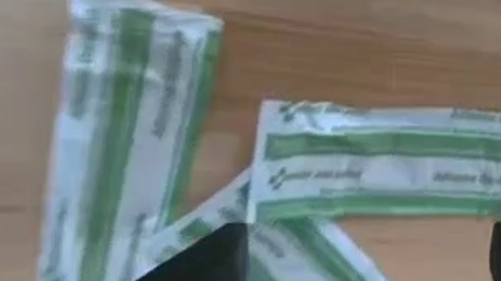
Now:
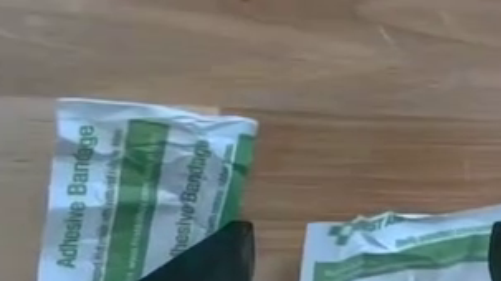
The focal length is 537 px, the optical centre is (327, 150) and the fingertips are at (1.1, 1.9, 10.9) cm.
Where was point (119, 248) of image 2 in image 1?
[116, 109]
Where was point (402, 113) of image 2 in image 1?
[342, 25]
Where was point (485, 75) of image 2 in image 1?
[409, 2]
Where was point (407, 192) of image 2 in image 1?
[344, 88]
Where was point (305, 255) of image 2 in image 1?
[259, 126]
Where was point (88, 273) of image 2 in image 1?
[92, 125]
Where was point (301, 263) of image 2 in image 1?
[256, 132]
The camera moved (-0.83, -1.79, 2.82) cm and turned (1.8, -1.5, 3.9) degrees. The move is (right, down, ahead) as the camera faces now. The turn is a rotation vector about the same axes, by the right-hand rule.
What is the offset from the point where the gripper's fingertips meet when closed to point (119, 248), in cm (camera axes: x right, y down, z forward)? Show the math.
In image 1: (116, 109)
Lens distortion: small
Corrected for the turn = (116, 109) rotated by (-1.8, 1.5, -3.9) degrees = (131, 140)
Disparity in y = 140 - 248 = -108 px
Pixels from centre = 140 - 150 = -10 px
Depth = (focal length · move down - pixels from centre · move ahead) / disparity = (537 · (-1.79) - (-10) · 2.82) / (-108) = (-961.23 - (-28.2)) / (-108) = -933.03 / (-108) = 8.6 cm
Right of the camera = (x - centre x) · depth / focal length = (119 - 327) · 8.6 / 537 = -3.3 cm
Down from the camera = (y - centre y) · depth / focal length = (248 - 150) · 8.6 / 537 = 1.6 cm
Offset = (right, down, depth) - fingertips = (-3.3, 1.6, 8.6) - (1.1, 1.9, 10.9) = (-4.4, -0.3, -2.3) cm
If I closed now, would that point be between the fingertips? maybe
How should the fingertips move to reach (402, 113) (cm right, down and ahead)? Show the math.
In image 1: (342, 25)
Lens distortion: small
Corrected for the turn = (342, 25) rotated by (-1.8, 1.5, -3.9) degrees = (348, 41)
Disparity in y = 41 - 113 = -72 px
Pixels from centre = 41 - 150 = -109 px
Depth = (focal length · move down - pixels from centre · move ahead) / disparity = (537 · (-1.79) - (-109) · 2.82) / (-72) = (-961.23 - (-307.38)) / (-72) = -653.85 / (-72) = 9.1 cm
Right of the camera = (x - centre x) · depth / focal length = (402 - 327) · 9.1 / 537 = 1.3 cm
Down from the camera = (y - centre y) · depth / focal length = (113 - 150) · 9.1 / 537 = -0.6 cm
Offset = (right, down, depth) - fingertips = (1.3, -0.6, 9.1) - (1.1, 1.9, 10.9) = (0.2, -2.5, -1.8) cm
If I closed now, would that point be between the fingertips? no
